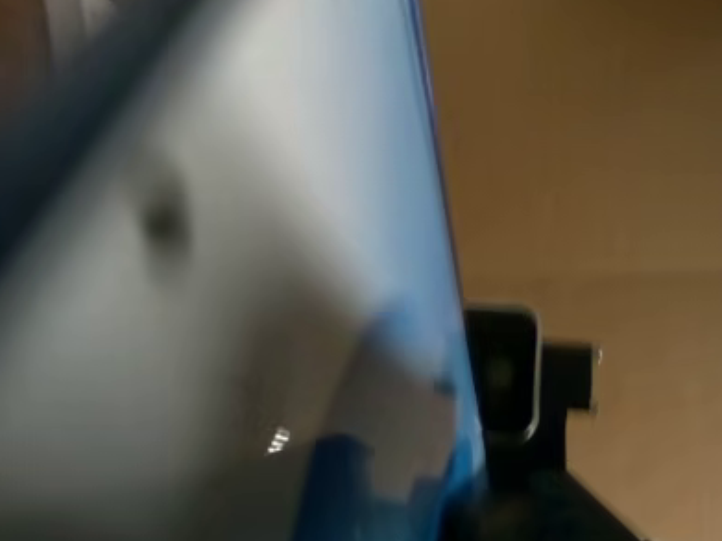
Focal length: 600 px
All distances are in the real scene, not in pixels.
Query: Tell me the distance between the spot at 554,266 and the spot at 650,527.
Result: 0.413 metres
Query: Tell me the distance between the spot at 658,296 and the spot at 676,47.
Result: 0.318 metres
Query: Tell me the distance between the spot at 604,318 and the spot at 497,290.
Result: 0.153 metres
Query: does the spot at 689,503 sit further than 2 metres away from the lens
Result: no
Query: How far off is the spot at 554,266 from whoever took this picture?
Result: 0.817 metres
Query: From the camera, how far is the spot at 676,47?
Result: 0.720 metres
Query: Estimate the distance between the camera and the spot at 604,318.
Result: 0.807 metres
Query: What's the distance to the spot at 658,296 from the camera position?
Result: 0.781 metres
